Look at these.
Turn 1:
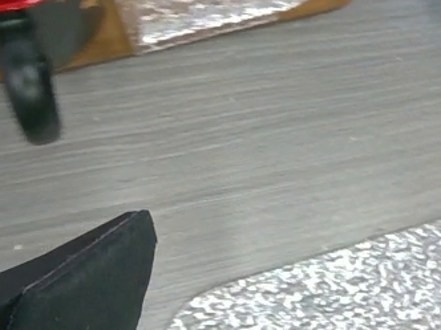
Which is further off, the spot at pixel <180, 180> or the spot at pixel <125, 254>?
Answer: The spot at pixel <180, 180>
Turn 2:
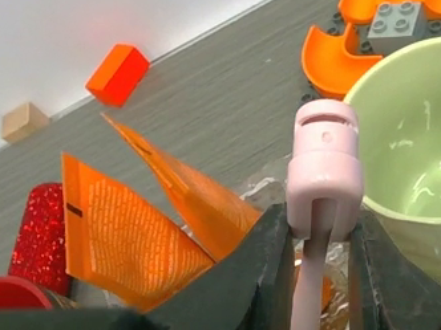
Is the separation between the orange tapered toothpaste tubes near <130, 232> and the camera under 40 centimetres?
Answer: Yes
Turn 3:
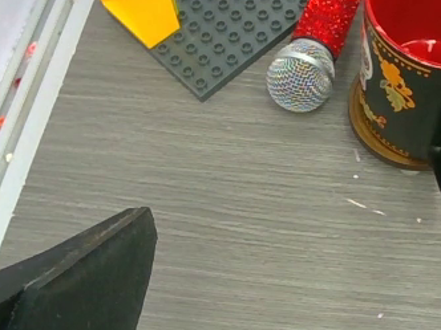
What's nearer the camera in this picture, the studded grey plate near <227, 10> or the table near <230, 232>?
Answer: The table
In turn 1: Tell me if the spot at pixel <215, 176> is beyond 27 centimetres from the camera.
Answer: Yes
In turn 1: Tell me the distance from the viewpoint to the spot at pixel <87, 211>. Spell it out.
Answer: Forty centimetres
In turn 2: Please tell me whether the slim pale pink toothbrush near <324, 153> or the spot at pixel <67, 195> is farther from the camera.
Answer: The spot at pixel <67, 195>
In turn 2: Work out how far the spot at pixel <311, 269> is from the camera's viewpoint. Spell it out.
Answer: Thirteen centimetres
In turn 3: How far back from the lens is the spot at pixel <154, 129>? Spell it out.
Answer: Forty-six centimetres
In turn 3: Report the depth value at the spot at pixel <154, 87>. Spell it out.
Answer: Forty-eight centimetres
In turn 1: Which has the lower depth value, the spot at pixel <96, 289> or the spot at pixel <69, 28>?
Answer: The spot at pixel <96, 289>
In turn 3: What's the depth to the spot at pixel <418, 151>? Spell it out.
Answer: Thirty-six centimetres
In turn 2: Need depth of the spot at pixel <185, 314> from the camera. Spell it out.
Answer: Eight centimetres
